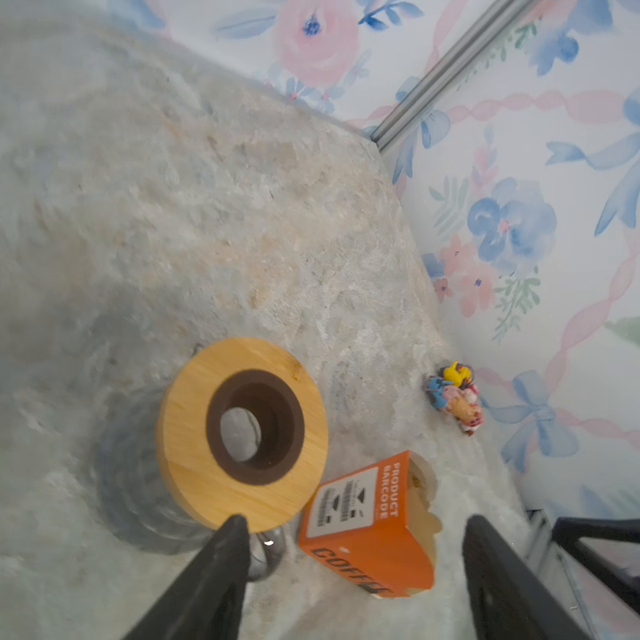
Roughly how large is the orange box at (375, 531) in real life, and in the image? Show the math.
True size ≈ 11.5 cm
Edge pixels: (352, 473), (401, 596)
Apparent size = √((401 - 352)² + (596 - 473)²) = 132 px
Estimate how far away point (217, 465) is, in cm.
17.9
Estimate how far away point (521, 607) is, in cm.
6.3
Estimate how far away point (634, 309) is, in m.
0.521
